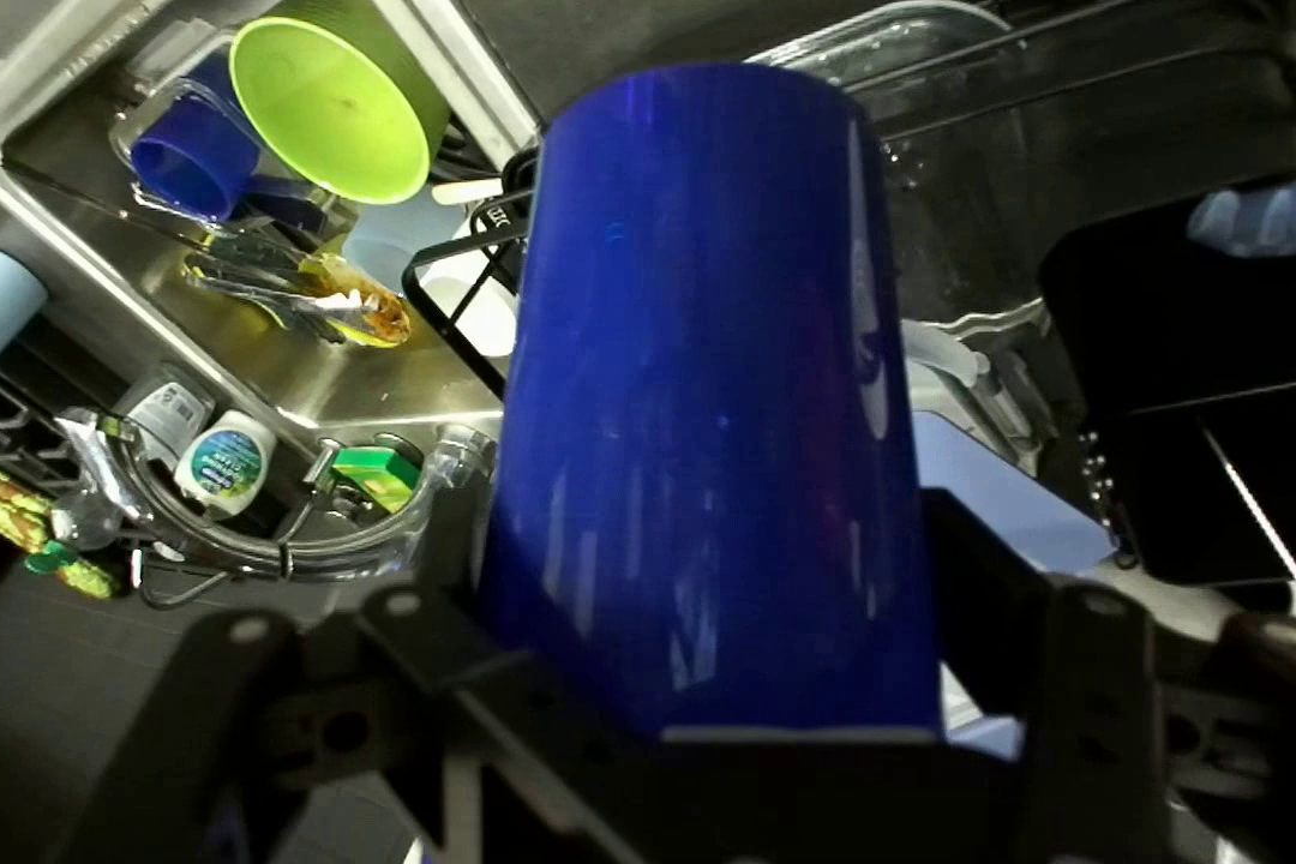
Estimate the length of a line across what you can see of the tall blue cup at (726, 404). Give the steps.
True size ≈ 6.3 cm
Edge pixels: (506, 414), (906, 397)
Apparent size = √((906 - 506)² + (414 - 397)²) = 400 px
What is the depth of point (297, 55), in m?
0.57
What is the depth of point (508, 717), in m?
0.09
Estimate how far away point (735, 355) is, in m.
0.13
